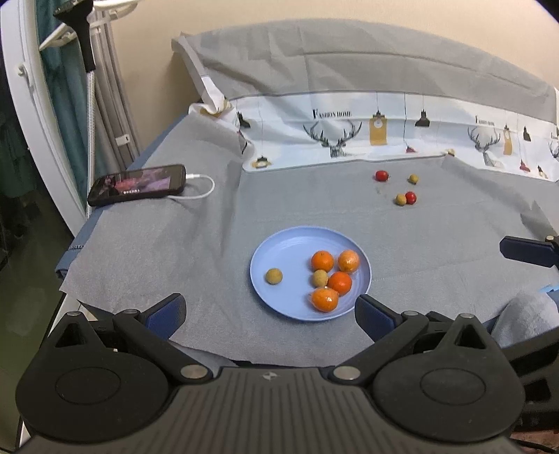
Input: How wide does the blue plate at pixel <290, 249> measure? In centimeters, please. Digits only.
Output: 19.6
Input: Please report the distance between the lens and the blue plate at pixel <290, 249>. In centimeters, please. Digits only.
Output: 46.4
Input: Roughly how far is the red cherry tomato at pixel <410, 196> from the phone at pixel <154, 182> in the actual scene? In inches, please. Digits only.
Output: 21.3
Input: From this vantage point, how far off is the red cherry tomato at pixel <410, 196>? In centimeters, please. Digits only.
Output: 55.0
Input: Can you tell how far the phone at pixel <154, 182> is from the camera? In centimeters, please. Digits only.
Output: 36.4
